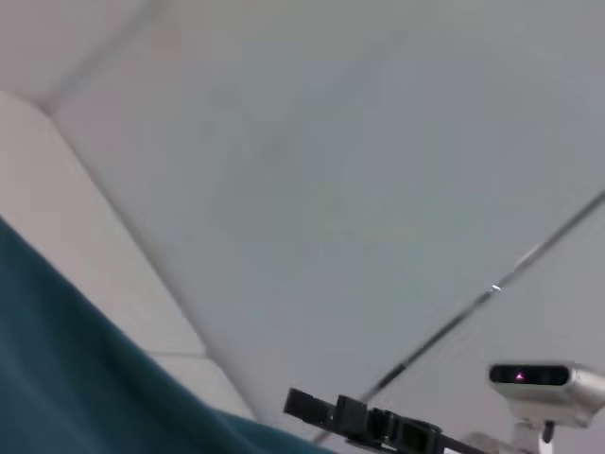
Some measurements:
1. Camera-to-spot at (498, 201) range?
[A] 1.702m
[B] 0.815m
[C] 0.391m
[B] 0.815m
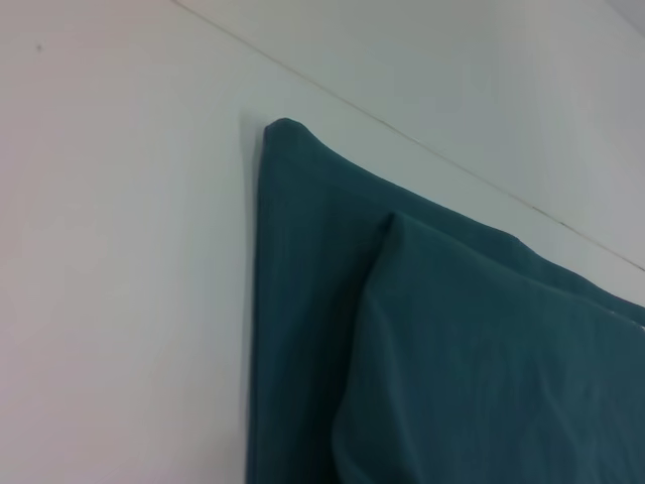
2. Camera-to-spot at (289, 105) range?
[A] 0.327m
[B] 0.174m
[A] 0.327m
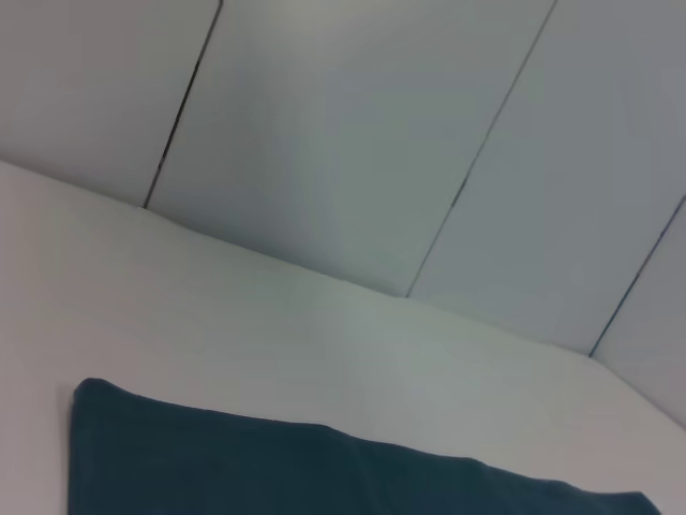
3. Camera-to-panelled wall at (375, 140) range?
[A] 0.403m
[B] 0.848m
[B] 0.848m
